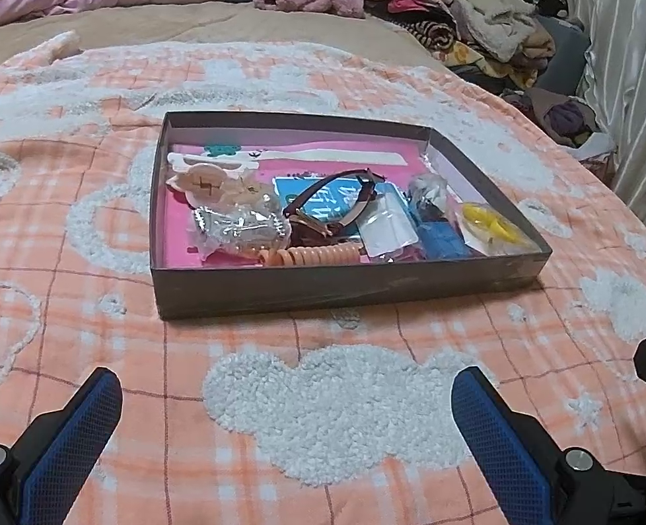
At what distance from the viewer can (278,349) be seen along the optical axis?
0.756 ft

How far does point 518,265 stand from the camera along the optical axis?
0.959 feet

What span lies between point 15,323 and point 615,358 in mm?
450

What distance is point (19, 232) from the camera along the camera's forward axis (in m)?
0.248

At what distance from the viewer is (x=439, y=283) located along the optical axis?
27.6 cm

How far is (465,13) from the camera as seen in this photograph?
1478mm

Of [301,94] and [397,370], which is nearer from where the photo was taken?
[397,370]

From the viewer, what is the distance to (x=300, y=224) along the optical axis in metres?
0.282

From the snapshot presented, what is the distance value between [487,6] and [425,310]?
5.882 feet

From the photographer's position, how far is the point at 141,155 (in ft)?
1.146

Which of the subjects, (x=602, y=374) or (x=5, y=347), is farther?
(x=602, y=374)

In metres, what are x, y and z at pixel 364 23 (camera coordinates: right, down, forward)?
(0.165, -0.851, 1.273)

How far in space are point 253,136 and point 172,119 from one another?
0.280 ft

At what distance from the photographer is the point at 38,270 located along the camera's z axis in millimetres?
225

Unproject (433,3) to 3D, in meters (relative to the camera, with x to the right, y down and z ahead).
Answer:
(0.493, -1.085, 1.425)

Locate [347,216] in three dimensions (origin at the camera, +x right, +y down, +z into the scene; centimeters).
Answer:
(2.0, -3.6, 32.0)

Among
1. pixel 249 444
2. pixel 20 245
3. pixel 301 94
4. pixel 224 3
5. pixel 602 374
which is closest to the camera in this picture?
pixel 249 444

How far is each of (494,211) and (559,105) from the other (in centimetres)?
145.6

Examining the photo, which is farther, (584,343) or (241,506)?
(584,343)

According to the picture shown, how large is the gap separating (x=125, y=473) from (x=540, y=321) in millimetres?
308

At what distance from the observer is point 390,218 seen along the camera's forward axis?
1.023ft

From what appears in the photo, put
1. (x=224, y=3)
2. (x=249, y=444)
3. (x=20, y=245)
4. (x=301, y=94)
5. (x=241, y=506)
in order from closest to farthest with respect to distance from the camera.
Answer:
(x=241, y=506)
(x=249, y=444)
(x=20, y=245)
(x=301, y=94)
(x=224, y=3)

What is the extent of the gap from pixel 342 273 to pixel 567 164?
21.82 inches
